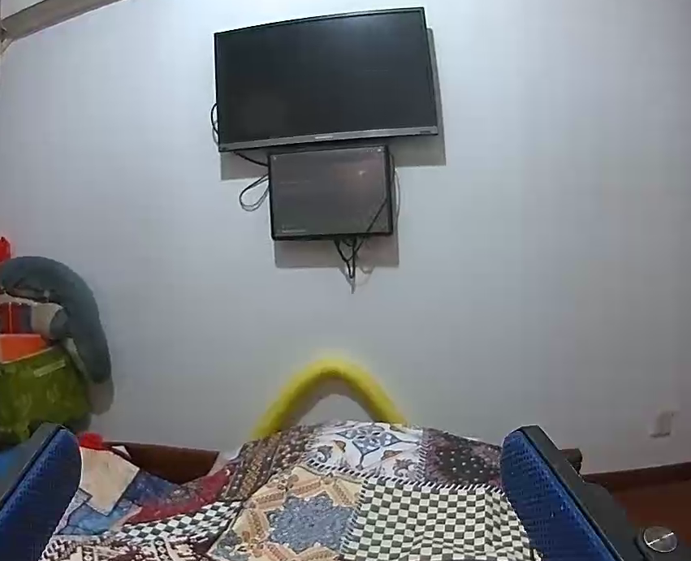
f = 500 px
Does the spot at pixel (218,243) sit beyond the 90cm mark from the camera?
Yes

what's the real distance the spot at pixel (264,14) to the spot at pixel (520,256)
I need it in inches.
47.8

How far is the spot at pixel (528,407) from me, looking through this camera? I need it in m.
1.631

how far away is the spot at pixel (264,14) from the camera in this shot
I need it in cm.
159.8

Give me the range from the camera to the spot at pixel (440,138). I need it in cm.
157.4

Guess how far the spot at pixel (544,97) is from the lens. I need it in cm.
150.8

